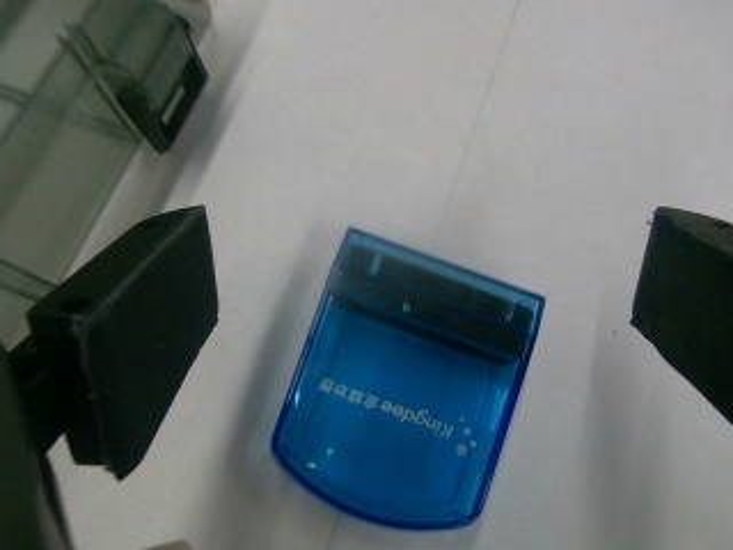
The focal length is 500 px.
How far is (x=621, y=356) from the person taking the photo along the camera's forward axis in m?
0.134

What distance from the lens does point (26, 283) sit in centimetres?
11.8

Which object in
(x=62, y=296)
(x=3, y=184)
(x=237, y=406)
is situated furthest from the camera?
(x=237, y=406)

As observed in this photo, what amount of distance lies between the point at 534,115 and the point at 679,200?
0.052 m

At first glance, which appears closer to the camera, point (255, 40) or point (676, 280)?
point (676, 280)

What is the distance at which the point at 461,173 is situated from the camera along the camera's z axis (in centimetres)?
14.9

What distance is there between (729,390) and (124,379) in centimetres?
8.8

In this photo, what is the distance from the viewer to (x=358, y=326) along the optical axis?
0.114 metres

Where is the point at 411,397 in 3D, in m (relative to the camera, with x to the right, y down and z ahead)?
(0.010, 0.027, 0.109)

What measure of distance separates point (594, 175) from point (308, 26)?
0.103 meters

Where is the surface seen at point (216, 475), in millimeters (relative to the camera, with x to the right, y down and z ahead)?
(-36, 48, 121)

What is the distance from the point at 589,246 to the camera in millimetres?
144

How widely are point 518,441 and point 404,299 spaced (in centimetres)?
5.0

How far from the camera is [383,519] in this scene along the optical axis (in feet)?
0.341

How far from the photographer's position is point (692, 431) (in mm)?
129

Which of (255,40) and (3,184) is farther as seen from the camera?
(255,40)

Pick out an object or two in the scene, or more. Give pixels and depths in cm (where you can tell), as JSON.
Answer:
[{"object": "blue case", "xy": [406, 397], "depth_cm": 10.9}, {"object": "clear box", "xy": [46, 127]}]

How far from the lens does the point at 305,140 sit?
0.489 ft
